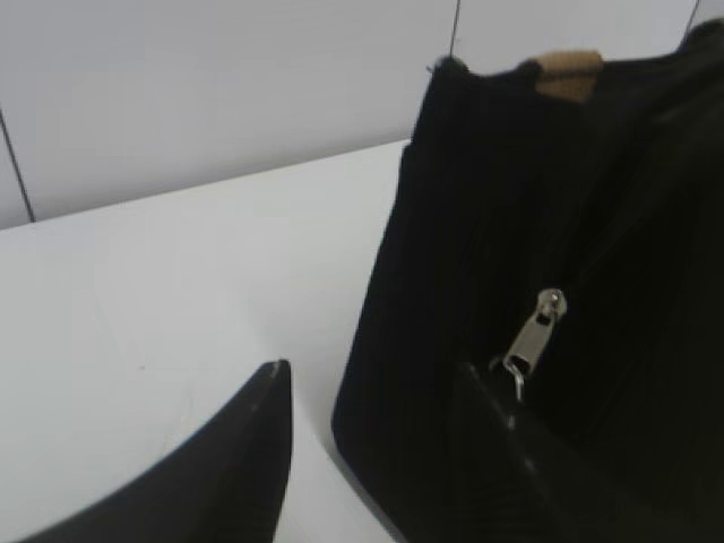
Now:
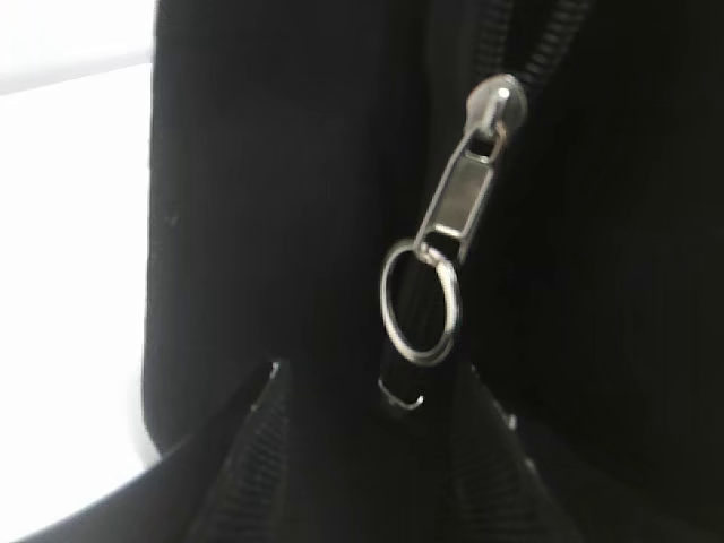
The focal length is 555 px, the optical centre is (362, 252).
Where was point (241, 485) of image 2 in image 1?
on the gripper
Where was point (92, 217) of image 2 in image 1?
[312, 281]
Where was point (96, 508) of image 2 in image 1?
on the gripper
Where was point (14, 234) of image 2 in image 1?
[266, 287]
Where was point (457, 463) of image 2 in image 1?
on the gripper
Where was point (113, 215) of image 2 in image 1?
[325, 281]
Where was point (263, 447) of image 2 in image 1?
on the gripper
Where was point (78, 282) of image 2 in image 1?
[302, 327]
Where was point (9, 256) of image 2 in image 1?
[263, 302]
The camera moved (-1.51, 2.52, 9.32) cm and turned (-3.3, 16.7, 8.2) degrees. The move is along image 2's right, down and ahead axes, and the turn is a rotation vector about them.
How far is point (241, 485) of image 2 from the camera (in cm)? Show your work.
In image 1: it moves with the camera, so can't triangulate
Estimated depth ≈ 7.9 cm
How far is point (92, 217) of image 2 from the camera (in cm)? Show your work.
In image 1: (312, 281)
Lens distortion: small
Without the rotation = (312, 281) rotated by (3.3, -16.7, -8.2) degrees = (143, 269)
Disparity in y = 269 - 217 = 52 px
Pixels from centre = 269 - 252 = 17 px
Depth = (focal length × move down - pixels from centre × move ahead) / disparity = (555 × 2.52 - 17 × 9.32) / 52 = (1398.6 - 158.44) / 52 = 1240.16 / 52 = 23.8 cm
